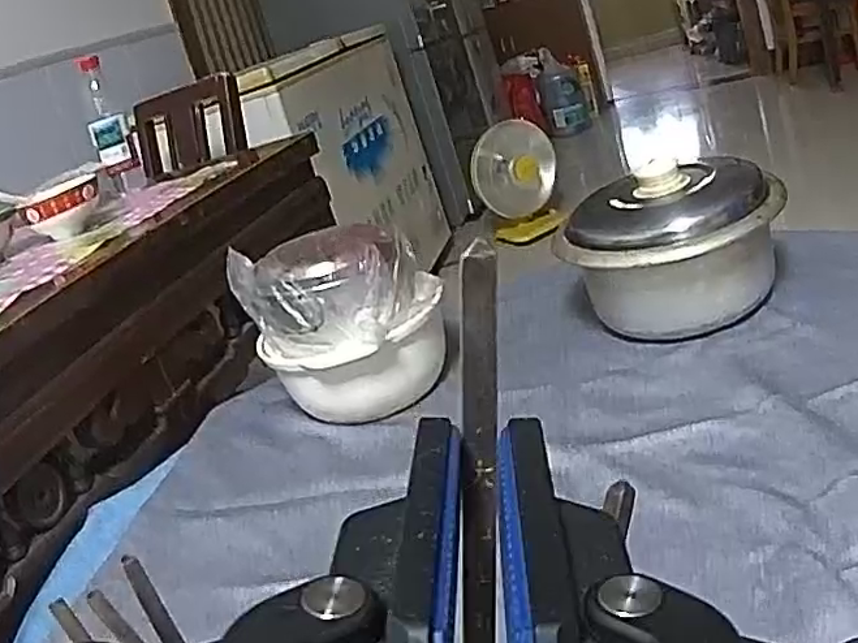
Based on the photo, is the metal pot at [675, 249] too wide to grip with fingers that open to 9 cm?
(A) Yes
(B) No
(A) Yes
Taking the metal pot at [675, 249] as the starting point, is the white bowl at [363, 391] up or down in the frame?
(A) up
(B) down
(B) down
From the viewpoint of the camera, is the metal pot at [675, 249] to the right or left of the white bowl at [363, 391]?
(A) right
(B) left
(A) right
